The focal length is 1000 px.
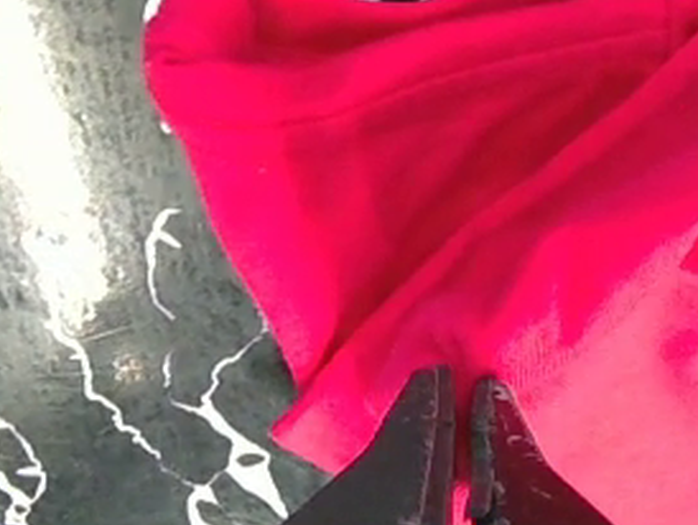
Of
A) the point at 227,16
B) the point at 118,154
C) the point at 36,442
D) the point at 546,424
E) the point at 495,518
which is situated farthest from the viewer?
the point at 36,442

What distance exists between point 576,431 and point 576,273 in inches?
1.32

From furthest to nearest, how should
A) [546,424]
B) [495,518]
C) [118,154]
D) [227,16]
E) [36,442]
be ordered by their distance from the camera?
1. [36,442]
2. [118,154]
3. [227,16]
4. [546,424]
5. [495,518]

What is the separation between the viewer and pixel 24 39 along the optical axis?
0.695 feet

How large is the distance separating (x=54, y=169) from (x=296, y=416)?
0.08 metres

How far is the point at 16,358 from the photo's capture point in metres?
0.24

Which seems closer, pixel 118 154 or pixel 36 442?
pixel 118 154

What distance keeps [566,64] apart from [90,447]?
147mm

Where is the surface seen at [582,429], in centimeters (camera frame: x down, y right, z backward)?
(2.8, 3.9, -16.4)

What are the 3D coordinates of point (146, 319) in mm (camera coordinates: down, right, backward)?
(14, -47, -241)

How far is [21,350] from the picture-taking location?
9.47 inches

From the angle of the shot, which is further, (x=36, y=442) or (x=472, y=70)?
(x=36, y=442)

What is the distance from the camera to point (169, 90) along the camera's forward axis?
0.20 metres

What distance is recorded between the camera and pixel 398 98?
0.664 ft

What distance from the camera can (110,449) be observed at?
0.26 meters

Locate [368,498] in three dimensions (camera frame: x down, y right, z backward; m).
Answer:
(0.023, 0.002, -0.097)

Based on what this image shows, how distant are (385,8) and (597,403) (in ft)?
0.32

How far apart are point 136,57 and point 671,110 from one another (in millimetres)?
114

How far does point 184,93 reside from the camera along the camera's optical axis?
0.637 feet

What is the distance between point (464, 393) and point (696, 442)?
6.0 centimetres

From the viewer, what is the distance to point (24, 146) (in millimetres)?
221

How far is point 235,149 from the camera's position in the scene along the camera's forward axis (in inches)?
7.82

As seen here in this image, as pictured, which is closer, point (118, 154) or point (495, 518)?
point (495, 518)
